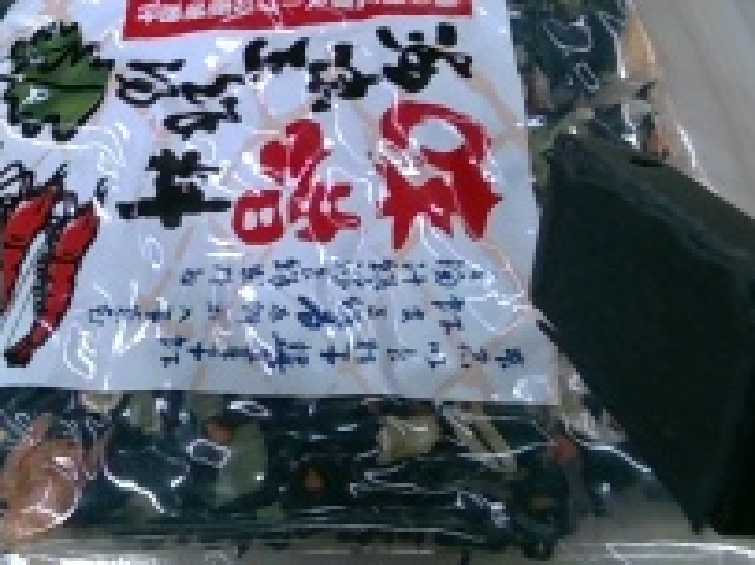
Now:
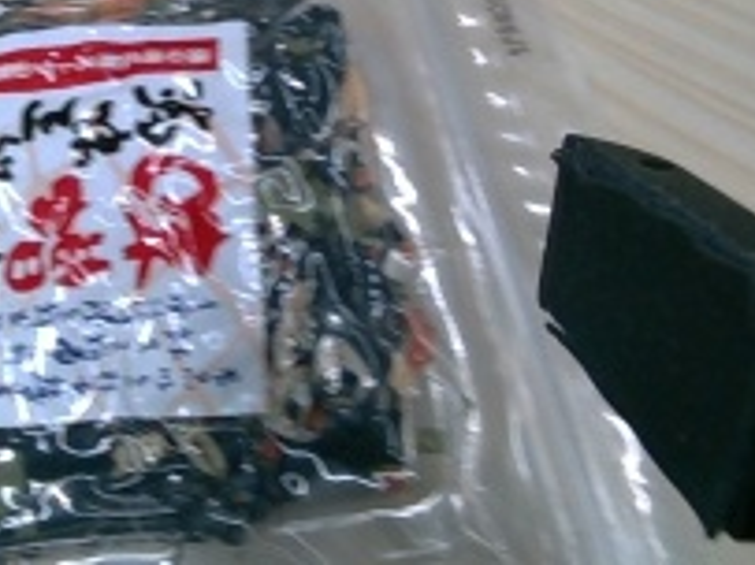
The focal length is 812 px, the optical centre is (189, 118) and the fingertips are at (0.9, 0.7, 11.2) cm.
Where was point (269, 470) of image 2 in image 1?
[570, 471]
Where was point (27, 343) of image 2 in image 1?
[265, 302]
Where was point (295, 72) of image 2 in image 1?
[562, 22]
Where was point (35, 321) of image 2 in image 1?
[273, 278]
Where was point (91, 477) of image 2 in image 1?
[350, 460]
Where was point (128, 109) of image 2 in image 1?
[370, 53]
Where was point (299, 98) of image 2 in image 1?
[571, 50]
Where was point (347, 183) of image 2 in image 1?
[640, 148]
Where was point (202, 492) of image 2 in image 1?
[491, 490]
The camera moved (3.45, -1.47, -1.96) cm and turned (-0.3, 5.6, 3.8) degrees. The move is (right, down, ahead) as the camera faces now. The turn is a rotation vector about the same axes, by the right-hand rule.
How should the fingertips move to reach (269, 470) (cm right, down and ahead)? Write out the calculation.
Same point in image 1: (570, 471)
Lens distortion: small
Corrected for the turn = (570, 471) rotated by (0.3, -5.6, -3.8) degrees = (498, 429)
Disparity in x = 498 - 269 = 229 px
Pixels from centre = 498 - 189 = 309 px
Depth = (focal length × move right - pixels from centre × move ahead) / disparity = (812 × 3.45 - 309 × (-1.96)) / 229 = (2801.4 - (-605.64)) / 229 = 3407.04 / 229 = 14.9 cm
Right of the camera = (x - centre x) × depth / focal length = (269 - 189) × 14.9 / 812 = 1.5 cm
Down from the camera = (y - centre y) × depth / focal length = (470 - 118) × 14.9 / 812 = 6.5 cm
From the fingertips = (right, down, depth) - fingertips = (1.5, 6.5, 14.9) - (0.9, 0.7, 11.2) = (0.6, 5.8, 3.7) cm
Would the fingertips close on that exact spot? no
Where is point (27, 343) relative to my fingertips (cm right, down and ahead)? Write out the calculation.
Same point in image 1: (265, 302)
Lens distortion: small
Corrected for the turn = (265, 302) rotated by (0.3, -5.6, -3.8) degrees = (197, 294)
Disparity in x = 197 - 27 = 170 px
Pixels from centre = 197 - 189 = 8 px
Depth = (focal length × move right - pixels from centre × move ahead) / disparity = (812 × 3.45 - 8 × (-1.96)) / 170 = (2801.4 - (-15.68)) / 170 = 2817.08 / 170 = 16.6 cm
Right of the camera = (x - centre x) × depth / focal length = (27 - 189) × 16.6 / 812 = -3.3 cm
Down from the camera = (y - centre y) × depth / focal length = (343 - 118) × 16.6 / 812 = 4.6 cm
From the fingertips = (right, down, depth) - fingertips = (-3.3, 4.6, 16.6) - (0.9, 0.7, 11.2) = (-4.2, 3.9, 5.4) cm
Would the fingertips close on that exact spot? no
